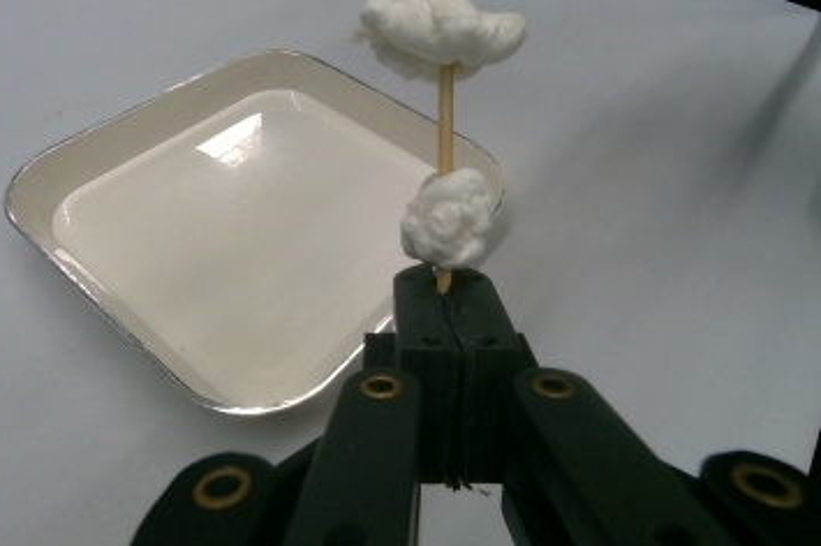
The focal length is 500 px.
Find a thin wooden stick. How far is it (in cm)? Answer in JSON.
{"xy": [445, 77], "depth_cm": 10.2}
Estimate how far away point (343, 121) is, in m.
0.247
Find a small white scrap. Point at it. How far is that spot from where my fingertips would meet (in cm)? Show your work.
Where the fingertips would meet: pixel (429, 311), depth ≈ 11.4 cm
Small white scrap: pixel (438, 28), depth ≈ 9.3 cm
Ahead = object depth - fingertip depth = 9.3 - 11.4 = -2.1 cm
Right of the fingertips ≈ 0.0 cm
Down from the fingertips ≈ -5.4 cm
Distance = sqrt(ahead^2 + right^2 + down^2) = sqrt((-2.1)^2 + 0.0^2 + (-5.4)^2) = 5.8 cm
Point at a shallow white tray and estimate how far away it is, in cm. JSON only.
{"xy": [211, 211], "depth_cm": 20.6}
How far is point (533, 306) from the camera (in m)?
0.191
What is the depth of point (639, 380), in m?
0.175
